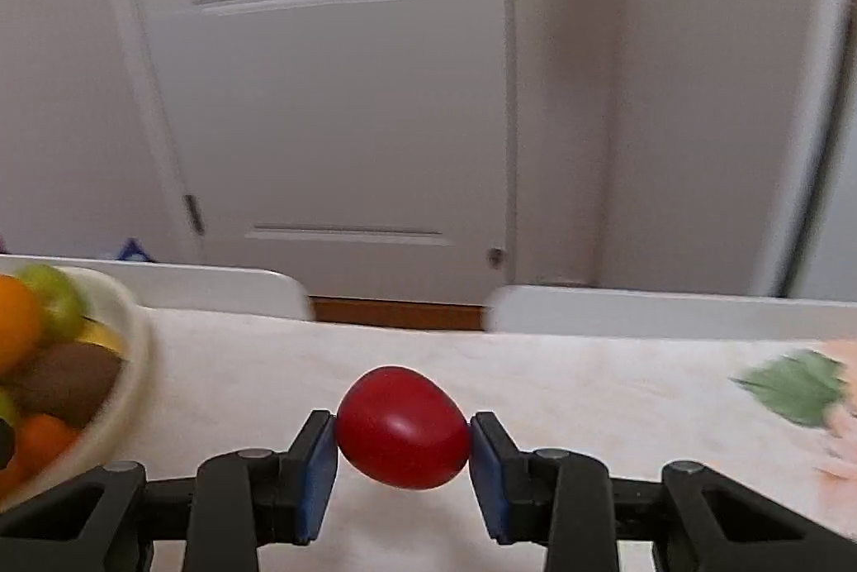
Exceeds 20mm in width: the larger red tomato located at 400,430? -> Yes
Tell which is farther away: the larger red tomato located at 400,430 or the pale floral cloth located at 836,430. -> The pale floral cloth
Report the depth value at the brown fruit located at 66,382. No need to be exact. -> ~28cm
